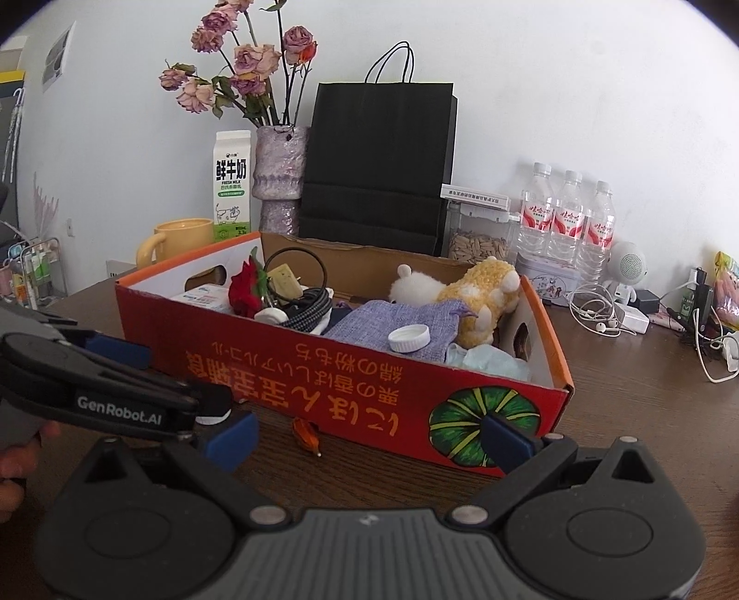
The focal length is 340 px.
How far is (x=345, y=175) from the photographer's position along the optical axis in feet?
1.797

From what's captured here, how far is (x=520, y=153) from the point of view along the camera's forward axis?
52.8 centimetres

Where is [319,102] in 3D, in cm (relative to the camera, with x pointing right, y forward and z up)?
(-9.1, 50.8, 41.3)

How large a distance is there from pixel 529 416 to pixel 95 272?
5.220 feet

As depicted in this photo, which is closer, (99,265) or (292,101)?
(292,101)

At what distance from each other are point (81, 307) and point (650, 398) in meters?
0.690

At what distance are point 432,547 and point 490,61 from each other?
0.720m

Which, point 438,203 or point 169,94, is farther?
point 169,94

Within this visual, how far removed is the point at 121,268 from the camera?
1.014 meters

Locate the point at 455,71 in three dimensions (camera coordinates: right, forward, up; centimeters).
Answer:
(16.0, 49.6, 49.6)

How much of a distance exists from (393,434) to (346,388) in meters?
0.038

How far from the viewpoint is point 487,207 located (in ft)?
1.494

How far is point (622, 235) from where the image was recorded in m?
0.512

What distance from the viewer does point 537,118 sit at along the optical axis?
1.597 ft

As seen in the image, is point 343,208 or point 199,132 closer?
point 343,208

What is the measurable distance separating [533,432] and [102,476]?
18.4cm

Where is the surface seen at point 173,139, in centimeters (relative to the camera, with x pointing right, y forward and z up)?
(-55.8, 73.9, 55.0)

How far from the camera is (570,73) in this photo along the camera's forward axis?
0.420 m

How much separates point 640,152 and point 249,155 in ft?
2.458

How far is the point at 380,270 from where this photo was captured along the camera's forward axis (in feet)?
1.267

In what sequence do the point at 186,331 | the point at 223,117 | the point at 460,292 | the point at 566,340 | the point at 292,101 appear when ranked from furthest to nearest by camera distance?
1. the point at 223,117
2. the point at 292,101
3. the point at 566,340
4. the point at 460,292
5. the point at 186,331

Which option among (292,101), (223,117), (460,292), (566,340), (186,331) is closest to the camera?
(186,331)

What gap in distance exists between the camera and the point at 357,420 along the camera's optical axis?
0.630 feet
